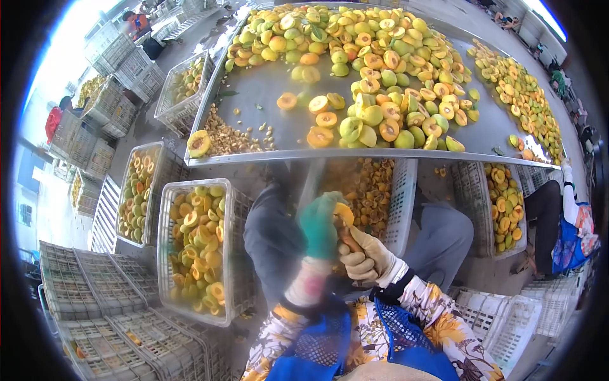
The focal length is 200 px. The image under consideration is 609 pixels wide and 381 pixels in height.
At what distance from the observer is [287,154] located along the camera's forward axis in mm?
463

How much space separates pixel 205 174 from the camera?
3.255ft

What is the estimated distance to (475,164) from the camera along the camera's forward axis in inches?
26.95

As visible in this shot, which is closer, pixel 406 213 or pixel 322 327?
pixel 322 327

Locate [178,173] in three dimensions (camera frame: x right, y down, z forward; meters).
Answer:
(-0.728, -0.100, 0.897)

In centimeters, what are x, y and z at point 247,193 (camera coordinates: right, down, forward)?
(-31.3, 0.7, 94.1)

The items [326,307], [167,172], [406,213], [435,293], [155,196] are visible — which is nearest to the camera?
[435,293]

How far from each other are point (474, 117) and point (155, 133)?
206.1 cm

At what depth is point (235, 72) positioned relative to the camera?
2.118ft

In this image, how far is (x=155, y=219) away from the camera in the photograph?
0.720 metres

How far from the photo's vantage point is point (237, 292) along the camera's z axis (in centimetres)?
62.6

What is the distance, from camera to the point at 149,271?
81.2 centimetres

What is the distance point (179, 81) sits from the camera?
3.451ft

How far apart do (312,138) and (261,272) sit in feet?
1.158

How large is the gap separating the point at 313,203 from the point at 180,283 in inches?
26.88

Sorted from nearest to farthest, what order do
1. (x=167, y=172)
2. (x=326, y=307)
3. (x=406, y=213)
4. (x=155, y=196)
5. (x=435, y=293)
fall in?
(x=435, y=293) < (x=326, y=307) < (x=406, y=213) < (x=155, y=196) < (x=167, y=172)

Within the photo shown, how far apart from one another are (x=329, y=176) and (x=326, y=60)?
0.516 meters

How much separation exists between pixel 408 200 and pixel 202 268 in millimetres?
772

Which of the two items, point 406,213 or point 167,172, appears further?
point 167,172

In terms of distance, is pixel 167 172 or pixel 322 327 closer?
pixel 322 327

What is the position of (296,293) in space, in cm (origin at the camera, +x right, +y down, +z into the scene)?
(-2.5, 18.5, 32.2)

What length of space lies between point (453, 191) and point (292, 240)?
2.990 feet

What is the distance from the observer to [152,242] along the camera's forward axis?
0.695 m
